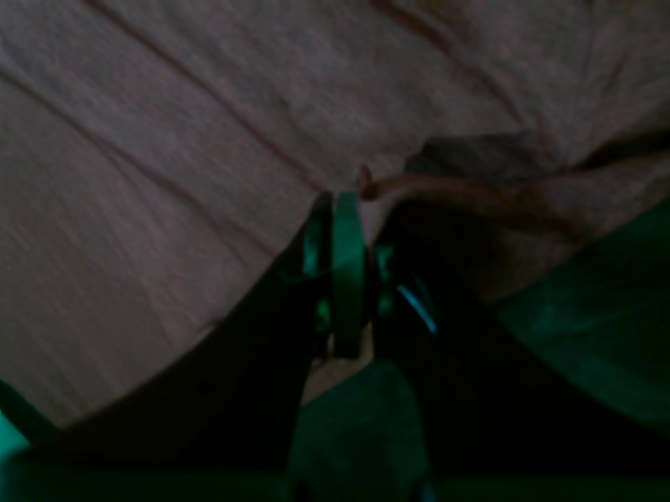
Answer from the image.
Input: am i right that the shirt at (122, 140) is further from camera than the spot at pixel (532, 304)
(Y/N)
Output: Y
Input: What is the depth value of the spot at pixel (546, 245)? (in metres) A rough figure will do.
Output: I'd estimate 0.12 metres.
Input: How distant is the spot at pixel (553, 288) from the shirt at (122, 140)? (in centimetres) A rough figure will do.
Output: Close to 21 centimetres.
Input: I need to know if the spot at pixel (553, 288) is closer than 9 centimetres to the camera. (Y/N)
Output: N
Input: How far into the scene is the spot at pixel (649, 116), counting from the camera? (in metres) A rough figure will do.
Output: 0.09 metres from the camera.
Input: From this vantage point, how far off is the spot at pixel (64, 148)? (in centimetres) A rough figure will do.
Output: That's 23 centimetres.
